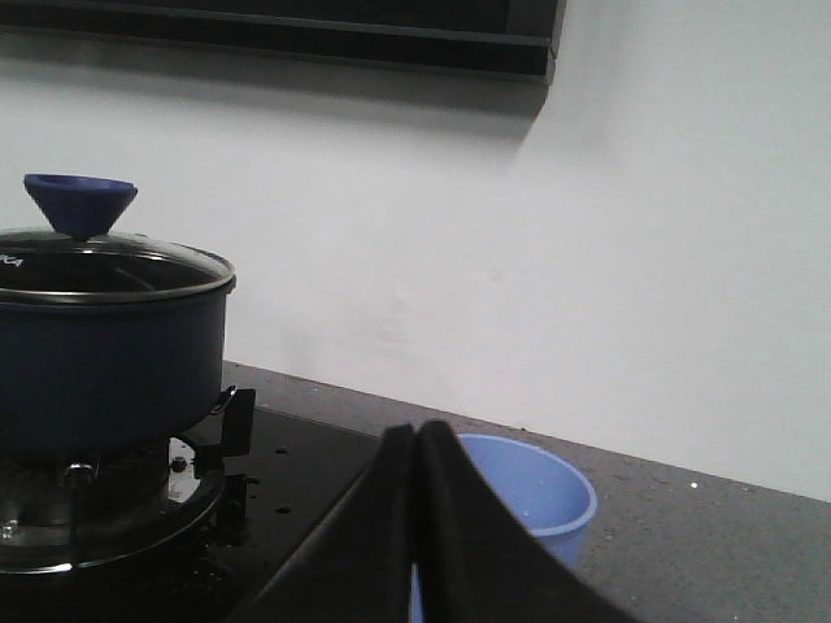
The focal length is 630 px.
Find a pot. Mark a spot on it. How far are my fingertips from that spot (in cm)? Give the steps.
Where the fingertips would meet: pixel (424, 470), depth ≈ 11.7 cm
Pot: pixel (113, 317), depth ≈ 31.2 cm
Ahead = object depth − fingertip depth = 31.2 − 11.7 = 19.5 cm
Right of the fingertips ≈ -15.0 cm
Down from the fingertips ≈ -2.2 cm
Straight-line distance = √(ahead² + right² + down²) = √(19.5² + (-15.0)² + (-2.2)²) = 24.7 cm
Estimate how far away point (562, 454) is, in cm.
54.9
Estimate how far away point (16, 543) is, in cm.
33.2
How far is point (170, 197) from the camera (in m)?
0.66
